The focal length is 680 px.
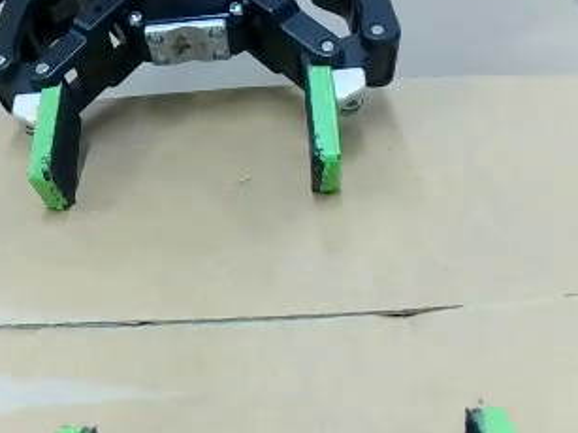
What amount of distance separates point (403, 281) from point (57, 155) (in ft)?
0.405

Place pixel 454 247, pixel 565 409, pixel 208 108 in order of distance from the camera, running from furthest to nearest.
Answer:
pixel 208 108 > pixel 454 247 > pixel 565 409

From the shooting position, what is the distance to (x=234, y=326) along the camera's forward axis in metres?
0.192

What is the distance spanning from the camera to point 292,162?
24.7cm

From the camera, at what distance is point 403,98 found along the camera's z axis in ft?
0.903

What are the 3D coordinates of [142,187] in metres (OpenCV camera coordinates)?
(-0.052, -0.011, 0.240)

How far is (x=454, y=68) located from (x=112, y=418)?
397 mm

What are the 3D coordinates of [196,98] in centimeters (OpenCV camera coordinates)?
(-3.8, -4.9, 28.1)

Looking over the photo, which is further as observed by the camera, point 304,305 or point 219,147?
point 219,147

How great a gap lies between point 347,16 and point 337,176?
0.079m

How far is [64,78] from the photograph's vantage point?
0.238 metres

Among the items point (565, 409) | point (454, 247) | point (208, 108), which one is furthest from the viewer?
point (208, 108)

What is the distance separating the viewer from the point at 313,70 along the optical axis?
23.1 centimetres

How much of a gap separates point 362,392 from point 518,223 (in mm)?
86

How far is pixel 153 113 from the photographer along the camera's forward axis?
0.900ft

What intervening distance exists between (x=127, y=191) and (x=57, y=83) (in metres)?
0.048

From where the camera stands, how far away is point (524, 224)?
21.9 cm

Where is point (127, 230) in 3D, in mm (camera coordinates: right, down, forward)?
(-54, 5, 223)

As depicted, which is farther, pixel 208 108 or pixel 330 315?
pixel 208 108

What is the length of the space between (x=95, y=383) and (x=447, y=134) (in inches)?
6.23

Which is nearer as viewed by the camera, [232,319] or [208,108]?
[232,319]

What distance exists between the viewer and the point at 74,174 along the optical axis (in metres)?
0.240

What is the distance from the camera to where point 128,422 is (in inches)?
6.58
